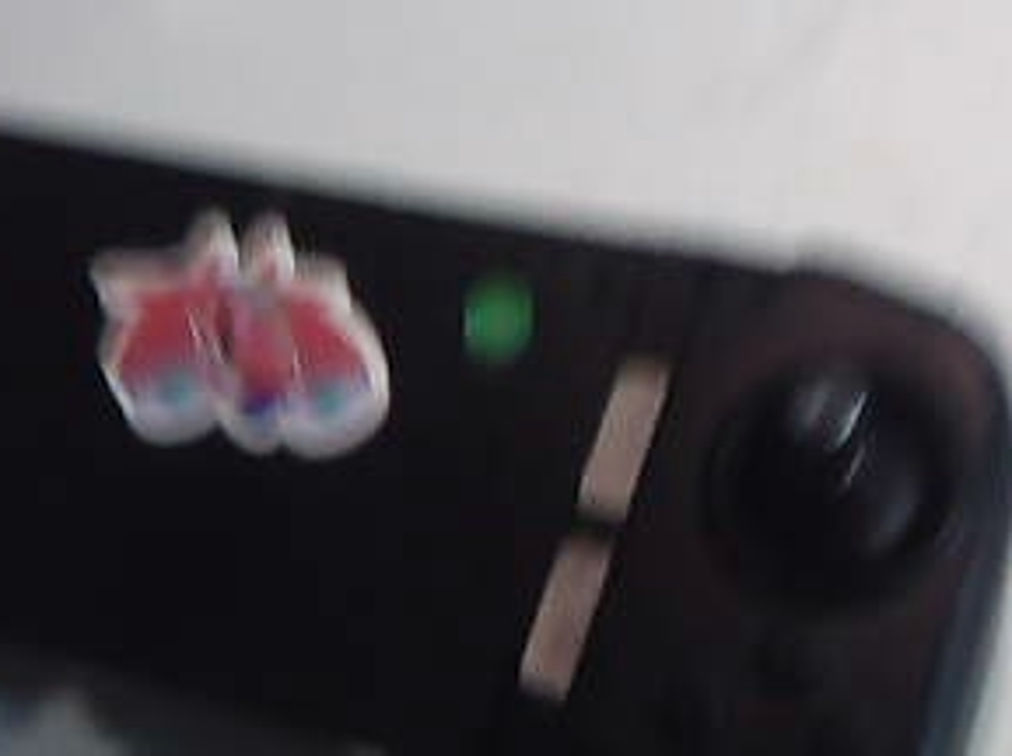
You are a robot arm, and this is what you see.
From the viewpoint of this photo, the cartoon sticker is 229 mm away.
The cartoon sticker has a width of 39 mm.
